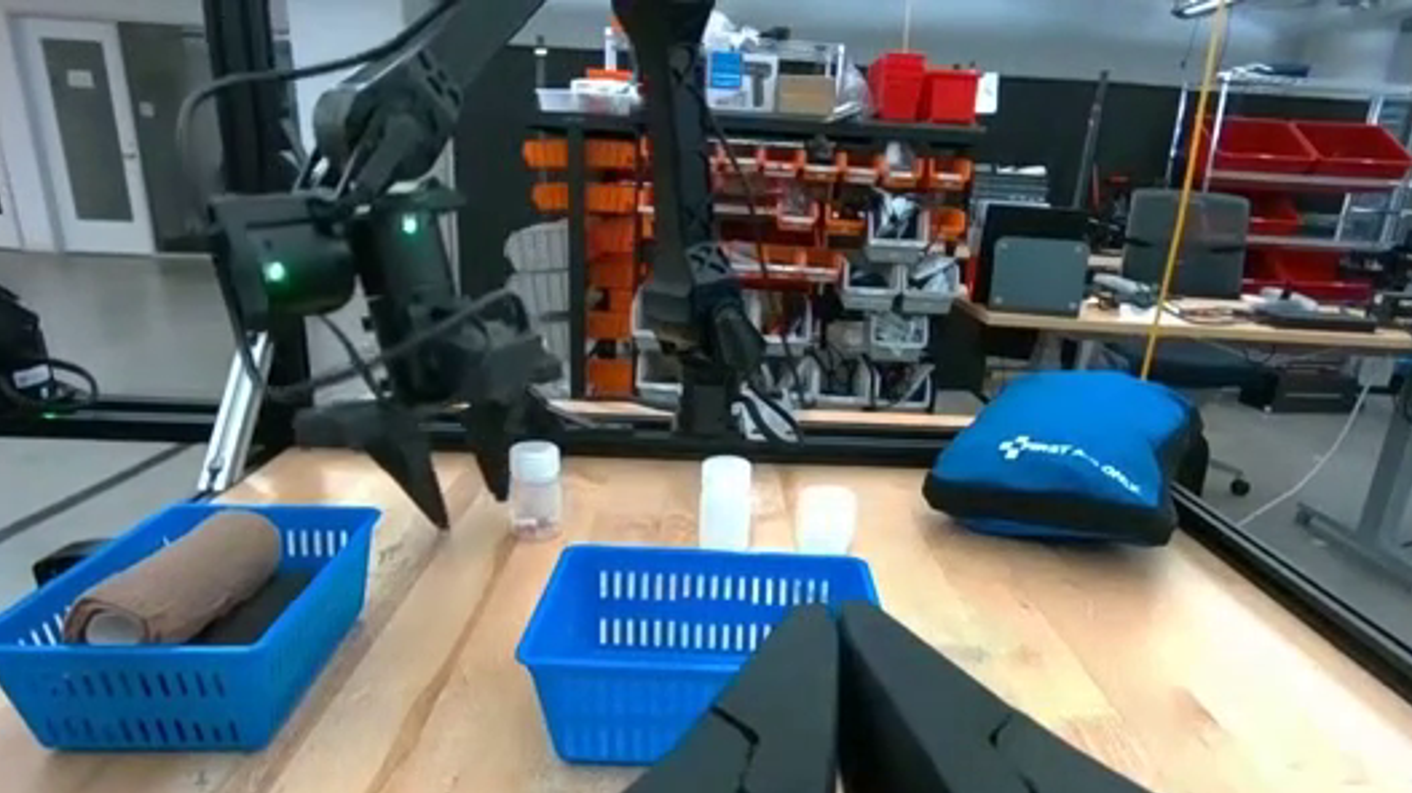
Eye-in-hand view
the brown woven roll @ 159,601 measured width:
3.8 cm
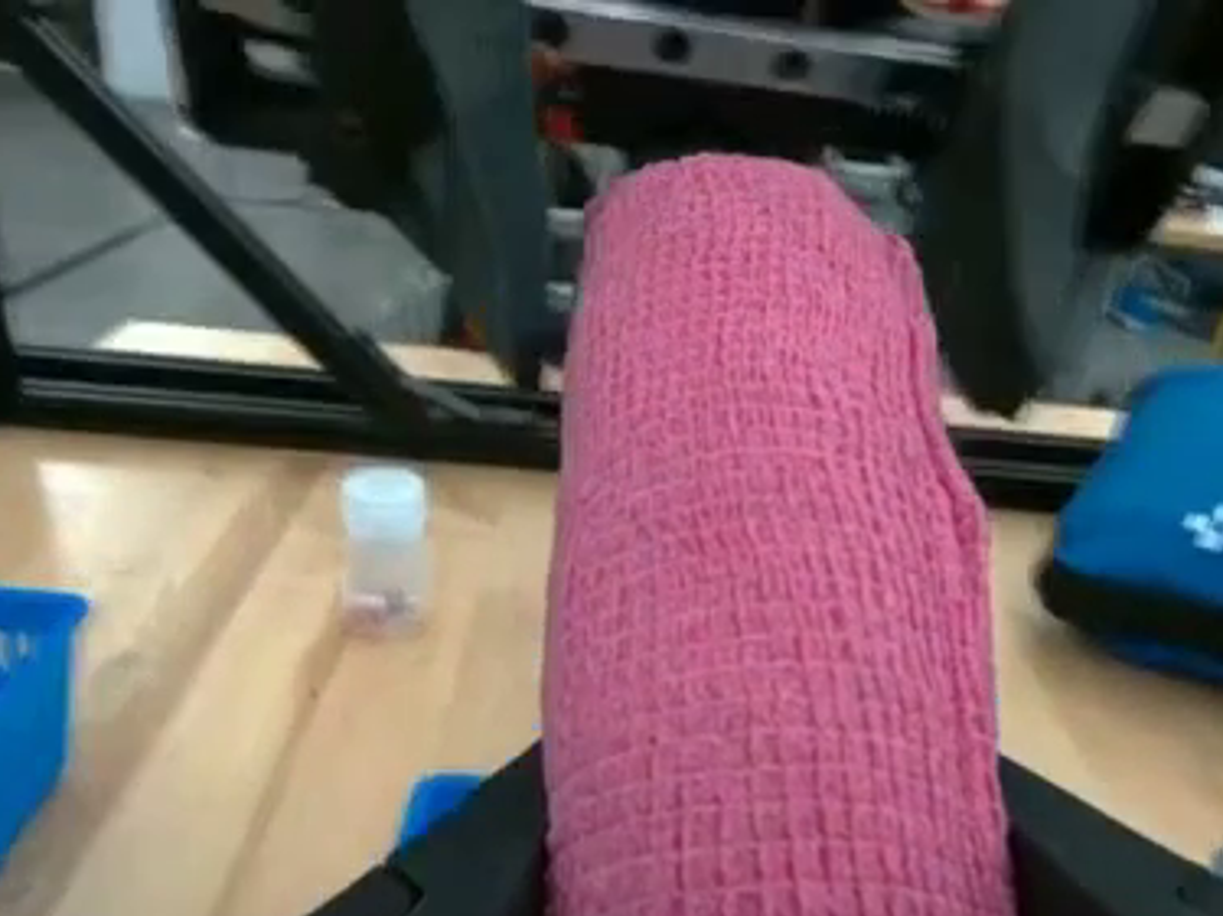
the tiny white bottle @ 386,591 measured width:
3.0 cm
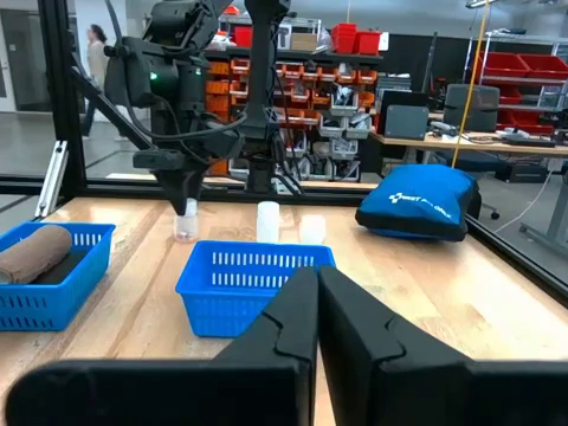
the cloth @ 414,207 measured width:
16.6 cm
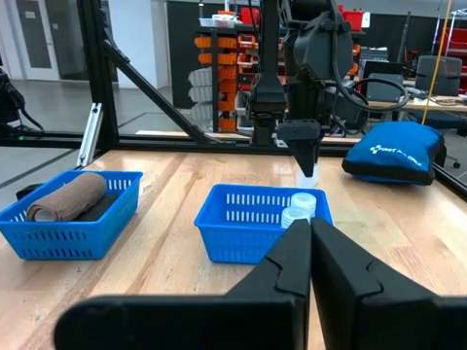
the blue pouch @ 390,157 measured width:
16.3 cm
